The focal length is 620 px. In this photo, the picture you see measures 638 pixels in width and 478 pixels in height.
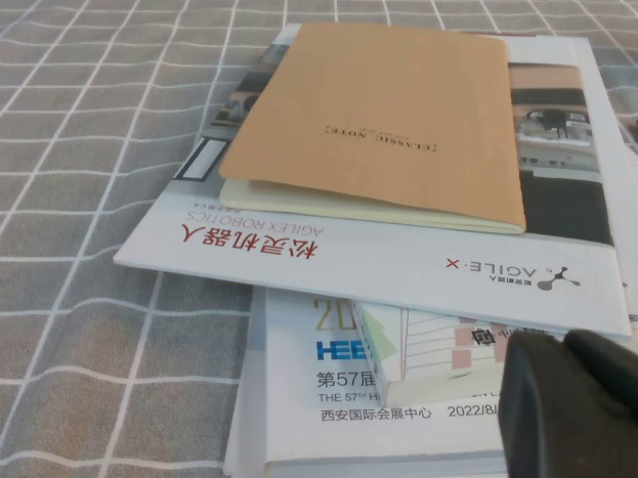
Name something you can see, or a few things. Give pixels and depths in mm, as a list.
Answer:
- white brochure [403, 269]: 272 mm
- tan notebook [382, 117]: 346 mm
- booklet [330, 403]: 242 mm

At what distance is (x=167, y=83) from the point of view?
491mm

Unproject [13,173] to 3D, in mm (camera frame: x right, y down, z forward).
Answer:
(-193, -42, 395)

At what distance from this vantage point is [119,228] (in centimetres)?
35.2

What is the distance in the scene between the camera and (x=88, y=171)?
1.301 ft

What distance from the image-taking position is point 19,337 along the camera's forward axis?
29.0 cm

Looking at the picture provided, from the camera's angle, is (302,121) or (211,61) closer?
(302,121)

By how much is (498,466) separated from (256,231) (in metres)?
0.14

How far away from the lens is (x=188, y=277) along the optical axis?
31.9 cm

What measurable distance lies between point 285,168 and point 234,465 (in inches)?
5.53

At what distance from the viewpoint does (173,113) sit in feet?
1.49

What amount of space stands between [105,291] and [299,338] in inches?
4.30

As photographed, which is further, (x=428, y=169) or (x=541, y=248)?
(x=428, y=169)

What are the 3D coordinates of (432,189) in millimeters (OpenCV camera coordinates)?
(55, -24, 299)

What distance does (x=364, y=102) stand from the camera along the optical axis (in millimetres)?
357

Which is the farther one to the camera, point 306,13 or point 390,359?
point 306,13

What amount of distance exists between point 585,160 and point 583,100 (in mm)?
68

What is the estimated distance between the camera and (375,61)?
1.306 feet
